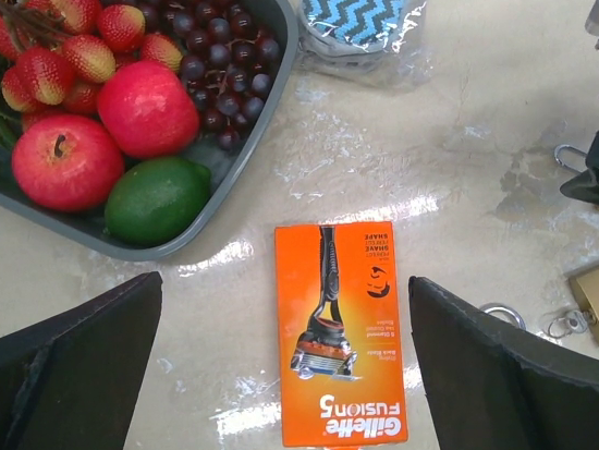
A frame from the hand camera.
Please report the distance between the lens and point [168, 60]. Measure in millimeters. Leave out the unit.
364
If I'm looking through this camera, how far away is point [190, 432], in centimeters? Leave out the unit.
36.0
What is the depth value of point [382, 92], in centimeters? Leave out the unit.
39.4
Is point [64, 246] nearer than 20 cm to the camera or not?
no
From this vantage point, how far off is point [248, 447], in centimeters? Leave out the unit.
35.8
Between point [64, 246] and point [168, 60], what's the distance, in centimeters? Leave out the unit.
18.9
